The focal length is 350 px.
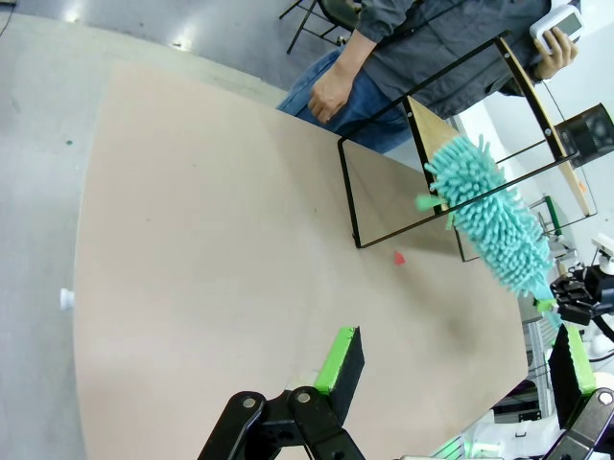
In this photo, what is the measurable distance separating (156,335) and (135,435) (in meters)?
0.104

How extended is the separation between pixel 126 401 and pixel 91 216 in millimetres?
185

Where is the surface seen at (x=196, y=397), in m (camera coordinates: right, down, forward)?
(-0.122, 0.155, 0.323)

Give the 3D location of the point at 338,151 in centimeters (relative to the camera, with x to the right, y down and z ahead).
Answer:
(4.7, -18.6, 65.3)

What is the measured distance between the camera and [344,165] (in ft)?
2.095

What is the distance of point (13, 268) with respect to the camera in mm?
705

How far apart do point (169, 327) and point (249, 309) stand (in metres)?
0.116

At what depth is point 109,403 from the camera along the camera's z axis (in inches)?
9.92

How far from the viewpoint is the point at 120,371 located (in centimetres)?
27.3

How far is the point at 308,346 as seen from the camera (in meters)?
0.466

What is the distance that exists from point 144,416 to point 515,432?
0.938 meters

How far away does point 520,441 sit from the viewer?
0.731m

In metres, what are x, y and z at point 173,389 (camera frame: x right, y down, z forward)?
(-0.141, 0.142, 0.308)

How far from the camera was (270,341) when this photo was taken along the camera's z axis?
42.6cm

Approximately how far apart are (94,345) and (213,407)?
5.60 inches

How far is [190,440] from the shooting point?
0.974 ft

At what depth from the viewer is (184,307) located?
13.99 inches
